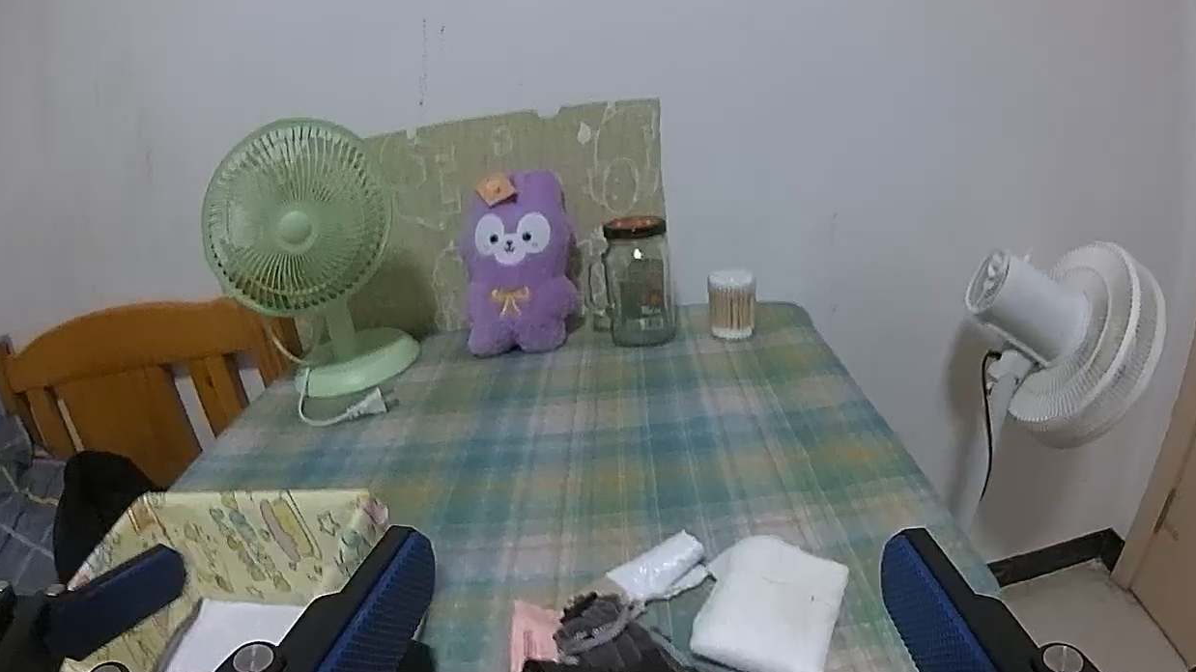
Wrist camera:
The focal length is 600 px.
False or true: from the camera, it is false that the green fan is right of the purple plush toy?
true
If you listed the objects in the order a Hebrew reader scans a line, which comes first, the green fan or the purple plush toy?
the purple plush toy
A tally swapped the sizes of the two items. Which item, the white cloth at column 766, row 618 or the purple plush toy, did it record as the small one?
the purple plush toy
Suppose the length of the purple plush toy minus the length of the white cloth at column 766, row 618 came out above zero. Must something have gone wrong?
no
